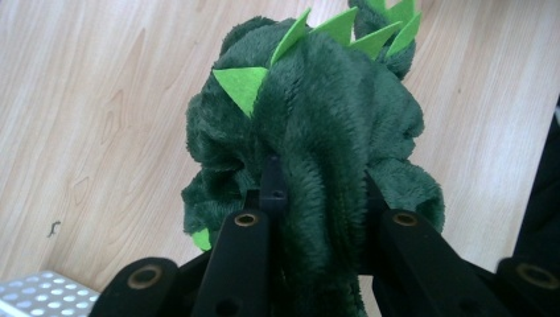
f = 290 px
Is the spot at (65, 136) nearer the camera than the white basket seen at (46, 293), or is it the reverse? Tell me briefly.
The white basket seen at (46, 293), I think.

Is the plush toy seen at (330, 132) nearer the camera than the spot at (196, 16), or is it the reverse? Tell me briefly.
The plush toy seen at (330, 132), I think.

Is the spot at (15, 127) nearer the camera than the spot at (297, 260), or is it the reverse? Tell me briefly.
The spot at (297, 260), I think.

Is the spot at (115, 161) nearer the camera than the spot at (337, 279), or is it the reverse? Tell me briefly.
The spot at (337, 279), I think.

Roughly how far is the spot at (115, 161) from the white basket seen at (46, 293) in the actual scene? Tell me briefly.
My estimate is 0.130 m.

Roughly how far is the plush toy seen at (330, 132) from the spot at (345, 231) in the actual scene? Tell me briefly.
Close to 0.026 m.

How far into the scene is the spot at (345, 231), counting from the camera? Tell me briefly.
The spot at (345, 231) sits about 0.074 m away.

